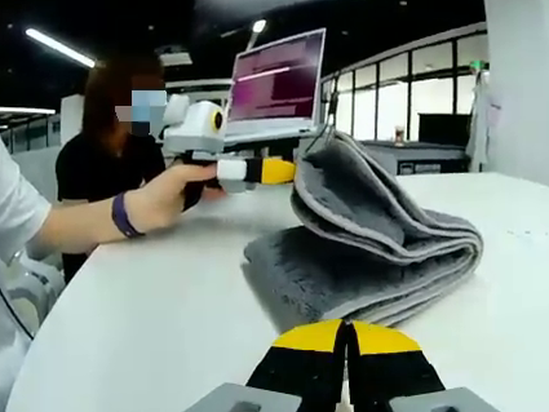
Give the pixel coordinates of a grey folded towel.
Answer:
[363,243]

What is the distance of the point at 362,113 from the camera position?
5396 millimetres

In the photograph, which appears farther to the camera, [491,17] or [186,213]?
[491,17]

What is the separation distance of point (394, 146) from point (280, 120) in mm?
1885

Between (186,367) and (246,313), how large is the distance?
0.230 ft

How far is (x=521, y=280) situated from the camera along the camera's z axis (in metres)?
0.18

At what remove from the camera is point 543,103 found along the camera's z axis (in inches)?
55.58

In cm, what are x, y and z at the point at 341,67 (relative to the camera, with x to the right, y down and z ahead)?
(142.3, -321.9, 563.9)

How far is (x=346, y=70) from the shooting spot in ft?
18.50

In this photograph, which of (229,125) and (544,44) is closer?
(229,125)

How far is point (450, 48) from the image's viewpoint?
298.3 centimetres

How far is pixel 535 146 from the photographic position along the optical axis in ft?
5.19

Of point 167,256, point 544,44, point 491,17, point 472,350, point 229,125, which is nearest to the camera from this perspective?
point 472,350

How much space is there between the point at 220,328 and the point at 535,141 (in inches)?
110.48

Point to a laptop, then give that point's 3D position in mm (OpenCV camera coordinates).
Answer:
[277, 91], at (-4, -295, 666)

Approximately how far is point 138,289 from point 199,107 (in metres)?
0.22

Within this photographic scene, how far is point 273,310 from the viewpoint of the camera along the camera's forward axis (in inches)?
8.11

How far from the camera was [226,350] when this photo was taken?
16.4 centimetres

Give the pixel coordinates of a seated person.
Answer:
(118, 153)

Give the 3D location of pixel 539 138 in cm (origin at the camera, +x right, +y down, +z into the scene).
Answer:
(231.5, -61.3, 152.7)
